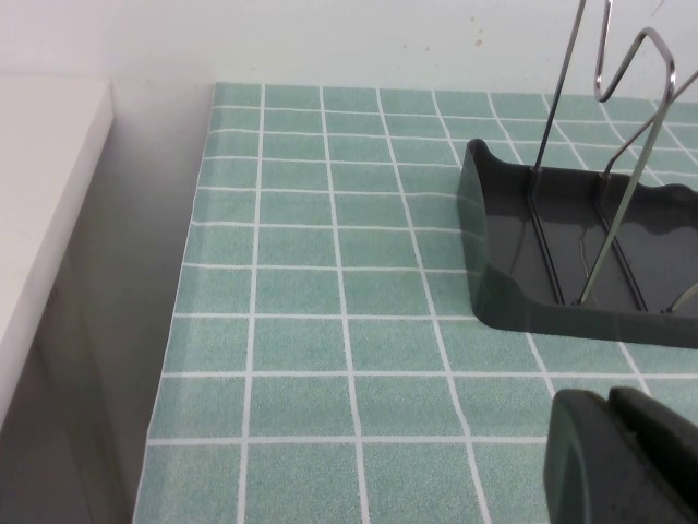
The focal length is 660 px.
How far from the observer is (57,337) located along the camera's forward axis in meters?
0.68

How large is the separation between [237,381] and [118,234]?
0.42m

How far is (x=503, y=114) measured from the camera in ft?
1.97

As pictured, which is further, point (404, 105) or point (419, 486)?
point (404, 105)

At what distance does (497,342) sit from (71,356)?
50.8 centimetres

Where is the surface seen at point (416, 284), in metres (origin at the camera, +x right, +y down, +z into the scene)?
(0.043, 0.008, 0.399)

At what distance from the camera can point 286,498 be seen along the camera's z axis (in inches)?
10.98

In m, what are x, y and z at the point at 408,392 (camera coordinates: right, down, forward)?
(0.032, 0.061, 0.330)

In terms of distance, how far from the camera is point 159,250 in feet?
2.33

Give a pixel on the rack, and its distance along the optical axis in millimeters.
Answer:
(567, 251), 456 millimeters

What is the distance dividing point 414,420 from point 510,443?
0.04 metres

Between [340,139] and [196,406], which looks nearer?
[196,406]

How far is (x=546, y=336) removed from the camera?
370 mm

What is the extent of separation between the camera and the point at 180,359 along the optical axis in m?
0.34

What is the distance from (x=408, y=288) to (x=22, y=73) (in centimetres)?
41.9

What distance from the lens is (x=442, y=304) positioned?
1.266ft

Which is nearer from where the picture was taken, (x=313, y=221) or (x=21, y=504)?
(x=313, y=221)

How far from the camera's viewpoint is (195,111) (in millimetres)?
619
